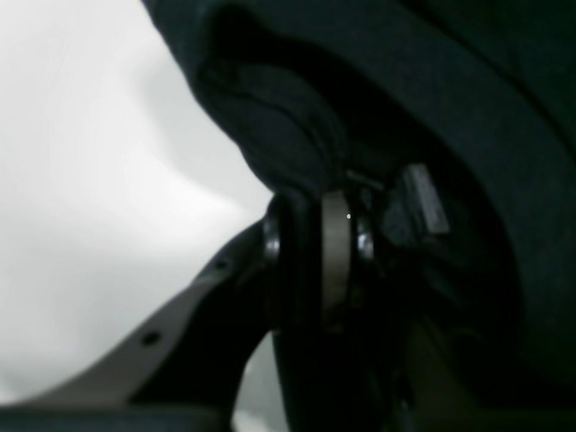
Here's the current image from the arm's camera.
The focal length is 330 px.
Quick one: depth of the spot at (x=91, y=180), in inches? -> 6.7 in.
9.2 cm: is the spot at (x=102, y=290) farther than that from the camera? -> Yes.
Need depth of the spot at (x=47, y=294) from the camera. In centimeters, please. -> Close to 18.4 cm.
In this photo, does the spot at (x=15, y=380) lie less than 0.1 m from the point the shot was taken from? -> No.
